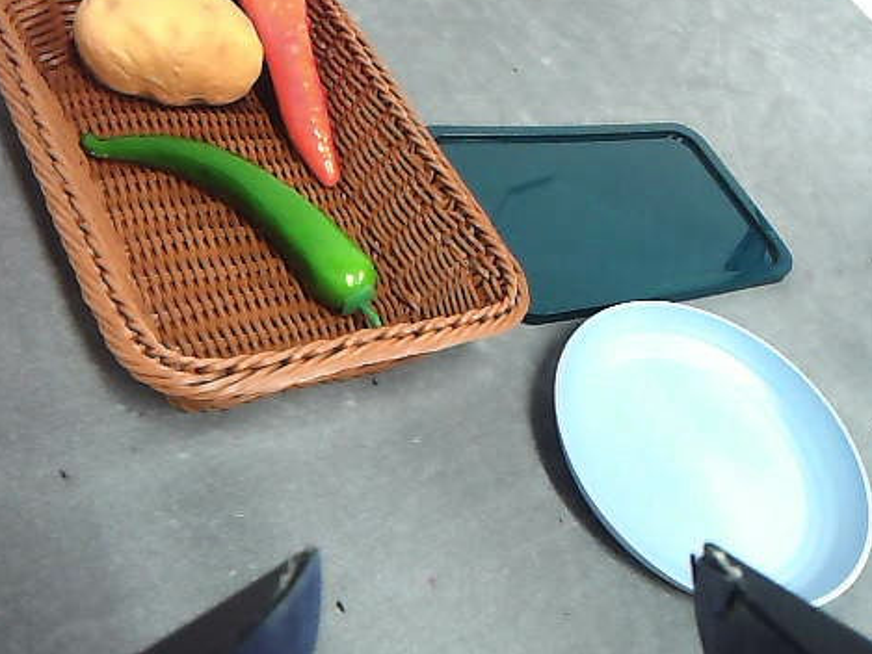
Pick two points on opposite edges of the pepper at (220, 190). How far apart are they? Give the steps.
Physical span ~ 14.3 cm
Edges: (135, 136), (377, 289)
Apparent span = sqrt((377 - 135)**2 + (289 - 136)**2) = 286 px
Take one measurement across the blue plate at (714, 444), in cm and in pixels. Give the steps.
Physical span ~ 20.0 cm
Edges: (578, 327), (843, 592)
Apparent span = sqrt((843 - 578)**2 + (592 - 327)**2) = 375 px
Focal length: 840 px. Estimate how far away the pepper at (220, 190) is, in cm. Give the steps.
Depth = focal length * physical span / apparent span = 840 * 14.3 / 286 = 42.0 cm
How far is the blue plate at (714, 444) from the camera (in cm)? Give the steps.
Depth = focal length * physical span / apparent span = 840 * 20.0 / 375 = 44.8 cm
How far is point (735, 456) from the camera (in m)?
0.497
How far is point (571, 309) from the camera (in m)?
0.508
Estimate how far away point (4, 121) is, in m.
0.433
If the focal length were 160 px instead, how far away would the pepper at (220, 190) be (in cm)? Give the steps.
Depth = focal length * physical span / apparent span = 160 * 14.3 / 286 = 8.0 cm
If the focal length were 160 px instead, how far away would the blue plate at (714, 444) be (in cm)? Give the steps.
Depth = focal length * physical span / apparent span = 160 * 20.0 / 375 = 8.5 cm
